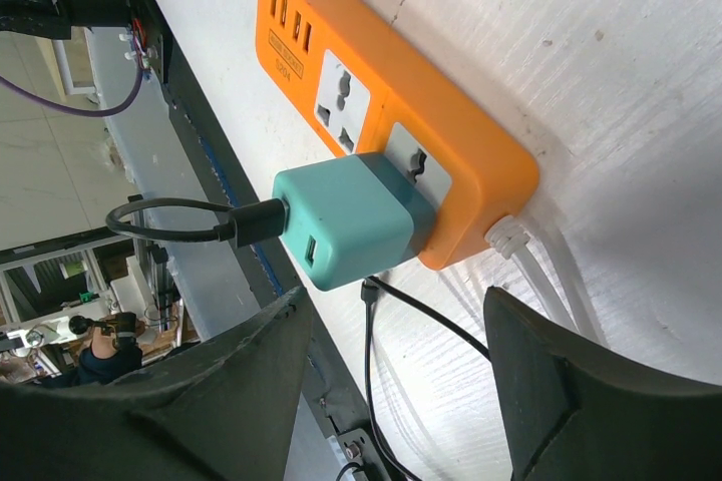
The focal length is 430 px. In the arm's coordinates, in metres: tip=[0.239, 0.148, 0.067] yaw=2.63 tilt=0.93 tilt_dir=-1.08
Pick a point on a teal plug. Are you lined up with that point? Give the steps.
Teal plug: pixel (352, 215)
Where the gripper would land if lowered straight down: (437, 271)
Gap right in the image ≈ -0.010 m
Gap up in the image ≈ 0.028 m
Image right, in the arm's axes = (cos(yaw), sin(yaw)) = (cos(2.63), sin(2.63)) = (-0.872, 0.490)
Image up, in the arm's axes = (-sin(yaw), cos(yaw)) = (-0.490, -0.872)
Move = gap right * image right + gap up * image up = -0.010 * (-0.872, 0.490) + 0.028 * (-0.490, -0.872) = (-0.005, -0.029) m
Target = tip + move = (0.239, 0.148) + (-0.005, -0.029) = (0.234, 0.119) m
Length of the move = sqrt((-0.005)^2 + (-0.029)^2) = 0.029 m
Lined up (within 0.02 m)? 0.029 >= 0.02, so no
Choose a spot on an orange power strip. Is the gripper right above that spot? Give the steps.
Orange power strip: pixel (428, 121)
Where the gripper would land if lowered straight down: (437, 271)
Gap right in the image ≈ -0.009 m
Gap up in the image ≈ 0.053 m
Image right, in the arm's axes = (cos(yaw), sin(yaw)) = (cos(2.63), sin(2.63)) = (-0.872, 0.490)
Image up, in the arm's axes = (-sin(yaw), cos(yaw)) = (-0.490, -0.872)
Move = gap right * image right + gap up * image up = -0.009 * (-0.872, 0.490) + 0.053 * (-0.490, -0.872) = (-0.018, -0.051) m
Target = tip + move = (0.239, 0.148) + (-0.018, -0.051) = (0.221, 0.097) m
Length of the move = sqrt((-0.018)^2 + (-0.051)^2) = 0.054 m
Lined up (within 0.02 m)? 0.054 >= 0.02, so no
